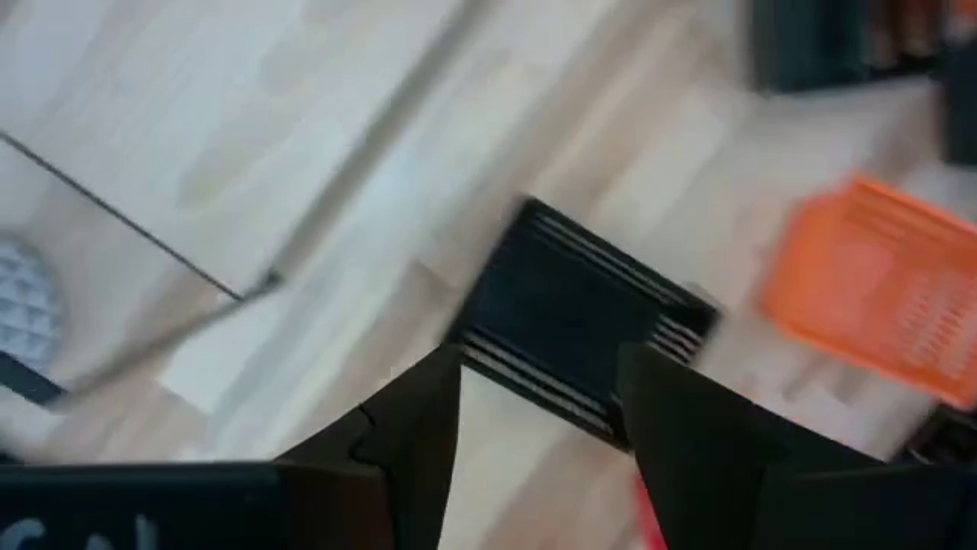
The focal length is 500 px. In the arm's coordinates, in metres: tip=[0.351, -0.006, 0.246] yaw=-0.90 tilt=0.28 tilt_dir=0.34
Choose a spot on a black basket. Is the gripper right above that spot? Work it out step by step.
Black basket: at (580, 320)
Spot straight below the gripper: (477, 280)
Offset right in the picture ≈ 0.069 m
Offset up in the picture ≈ -0.026 m
Picture right, in the arm's axes = (cos(yaw), sin(yaw)) = (cos(-0.90), sin(-0.90)) = (0.622, -0.783)
Picture up, in the arm's axes = (-sin(yaw), cos(yaw)) = (0.783, 0.622)
Move = offset right * picture right + offset up * picture up = 0.069 * (0.622, -0.783) + (-0.026) * (0.783, 0.622) = (0.023, -0.070) m
Goal = tip + move = (0.351, -0.006) + (0.023, -0.070) = (0.374, -0.076) m
Distance to move = sqrt(0.023^2 + (-0.070)^2) = 0.074 m
Lined up (within 0.02 m)? 0.074 >= 0.02, so no
